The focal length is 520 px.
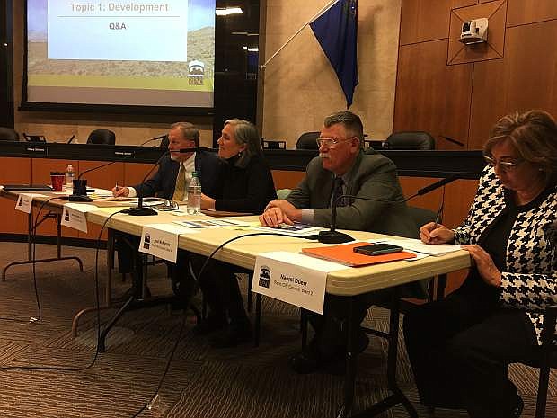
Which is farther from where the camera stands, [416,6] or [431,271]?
[416,6]

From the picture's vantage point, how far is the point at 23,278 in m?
3.61

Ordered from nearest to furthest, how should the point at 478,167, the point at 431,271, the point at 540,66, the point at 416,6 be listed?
the point at 431,271 < the point at 478,167 < the point at 540,66 < the point at 416,6

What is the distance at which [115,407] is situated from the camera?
184 centimetres

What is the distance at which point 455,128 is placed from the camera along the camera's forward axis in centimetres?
539

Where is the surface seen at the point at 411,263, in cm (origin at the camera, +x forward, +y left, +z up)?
(126, -32, -13)

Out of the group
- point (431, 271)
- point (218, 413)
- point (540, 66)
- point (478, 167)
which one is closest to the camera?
point (431, 271)

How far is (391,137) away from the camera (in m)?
4.29

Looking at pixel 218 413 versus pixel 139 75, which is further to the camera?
pixel 139 75

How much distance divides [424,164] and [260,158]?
1126 mm

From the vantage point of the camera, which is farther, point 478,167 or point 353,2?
point 353,2

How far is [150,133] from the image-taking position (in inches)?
248

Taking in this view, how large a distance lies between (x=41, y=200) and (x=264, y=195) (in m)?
1.10

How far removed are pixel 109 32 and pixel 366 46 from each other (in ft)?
9.76

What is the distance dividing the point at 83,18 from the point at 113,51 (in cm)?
51

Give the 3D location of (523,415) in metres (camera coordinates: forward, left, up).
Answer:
(1.88, -0.88, -0.74)

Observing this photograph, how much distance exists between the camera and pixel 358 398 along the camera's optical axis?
1.96 meters

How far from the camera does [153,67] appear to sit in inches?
239

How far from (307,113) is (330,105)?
0.91 ft

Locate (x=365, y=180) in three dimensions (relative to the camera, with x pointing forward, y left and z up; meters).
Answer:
(2.06, -0.34, 0.11)

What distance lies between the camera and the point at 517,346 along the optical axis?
4.56 feet

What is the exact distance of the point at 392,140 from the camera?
13.9 feet

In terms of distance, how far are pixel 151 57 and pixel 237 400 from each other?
500 cm
